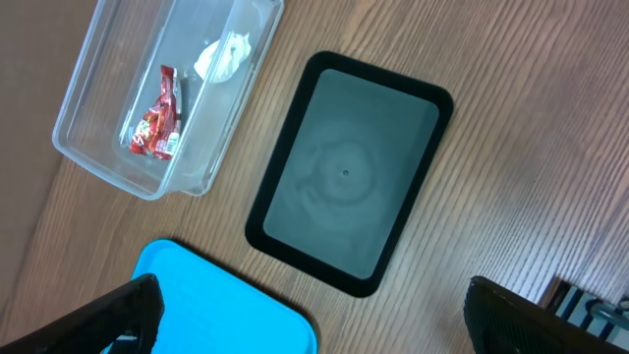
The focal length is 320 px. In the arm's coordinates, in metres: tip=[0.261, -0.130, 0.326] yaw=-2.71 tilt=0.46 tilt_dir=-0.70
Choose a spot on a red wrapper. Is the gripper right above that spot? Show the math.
Red wrapper: at (155, 136)
Spot straight below the gripper: (366, 198)
Offset right in the picture ~ -0.297 m
Offset up in the picture ~ 0.085 m
Picture right, in the arm's axes = (cos(yaw), sin(yaw)) = (cos(-2.71), sin(-2.71)) = (-0.908, -0.418)
Picture up, in the arm's axes = (-sin(yaw), cos(yaw)) = (0.418, -0.908)
Move = offset right * picture right + offset up * picture up = -0.297 * (-0.908, -0.418) + 0.085 * (0.418, -0.908) = (0.305, 0.047) m
New position = tip + move = (0.261, -0.130) + (0.305, 0.047) = (0.566, -0.083) m
Length of the move = sqrt(0.305**2 + 0.047**2) = 0.309 m
Lined up (within 0.02 m)? 0.309 >= 0.02, so no
